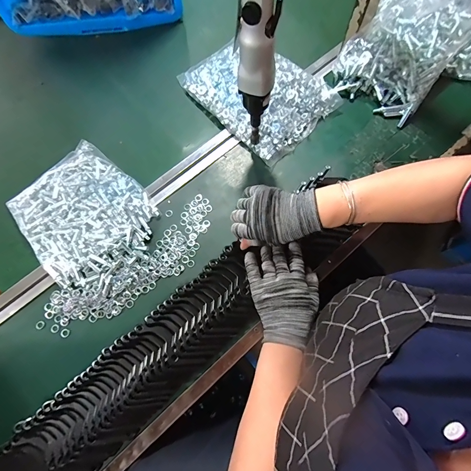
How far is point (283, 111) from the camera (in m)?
0.551
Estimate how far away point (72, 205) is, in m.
0.491
